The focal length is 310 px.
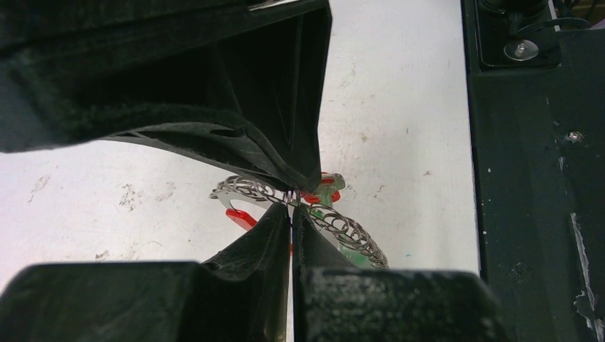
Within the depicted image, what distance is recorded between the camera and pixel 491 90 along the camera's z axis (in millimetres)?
304

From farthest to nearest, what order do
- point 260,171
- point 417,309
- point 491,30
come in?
point 491,30, point 260,171, point 417,309

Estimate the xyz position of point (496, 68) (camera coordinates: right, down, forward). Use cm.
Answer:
(20.0, -11.0, 31.3)

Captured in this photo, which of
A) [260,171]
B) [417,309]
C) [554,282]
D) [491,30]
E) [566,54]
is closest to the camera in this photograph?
[417,309]

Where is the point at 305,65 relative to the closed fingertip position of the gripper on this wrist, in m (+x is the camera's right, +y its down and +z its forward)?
(0.007, -0.059, -0.031)

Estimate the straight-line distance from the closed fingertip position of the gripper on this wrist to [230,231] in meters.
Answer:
0.164

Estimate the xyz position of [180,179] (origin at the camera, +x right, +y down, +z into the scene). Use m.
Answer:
(-0.133, 0.005, 0.340)

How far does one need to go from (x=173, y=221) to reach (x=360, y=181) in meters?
0.194

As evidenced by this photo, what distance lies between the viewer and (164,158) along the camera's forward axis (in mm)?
360

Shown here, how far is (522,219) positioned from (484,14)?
0.241 m

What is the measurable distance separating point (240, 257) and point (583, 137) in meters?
0.319

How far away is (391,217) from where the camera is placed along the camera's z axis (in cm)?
26.9

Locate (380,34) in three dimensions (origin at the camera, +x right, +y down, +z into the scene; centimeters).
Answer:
(9.8, -17.2, 37.7)

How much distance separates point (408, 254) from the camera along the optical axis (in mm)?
251

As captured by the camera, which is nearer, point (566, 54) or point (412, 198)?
point (412, 198)

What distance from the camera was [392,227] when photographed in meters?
0.264

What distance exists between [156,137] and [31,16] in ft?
0.144

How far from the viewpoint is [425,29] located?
1.197 feet

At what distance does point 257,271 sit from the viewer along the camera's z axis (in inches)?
2.78

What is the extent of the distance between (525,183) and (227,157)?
0.861 ft

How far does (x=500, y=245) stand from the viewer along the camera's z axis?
0.239 m

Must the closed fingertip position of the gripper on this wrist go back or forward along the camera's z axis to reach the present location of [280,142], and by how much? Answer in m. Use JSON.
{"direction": "back", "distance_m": 0.038}

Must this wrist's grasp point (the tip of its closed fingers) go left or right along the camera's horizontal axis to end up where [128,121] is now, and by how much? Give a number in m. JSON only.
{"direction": "left", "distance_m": 0.022}

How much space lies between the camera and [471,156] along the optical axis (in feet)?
0.915

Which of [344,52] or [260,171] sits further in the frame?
[344,52]

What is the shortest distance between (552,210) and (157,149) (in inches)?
15.64

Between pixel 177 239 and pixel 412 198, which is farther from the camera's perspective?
pixel 177 239
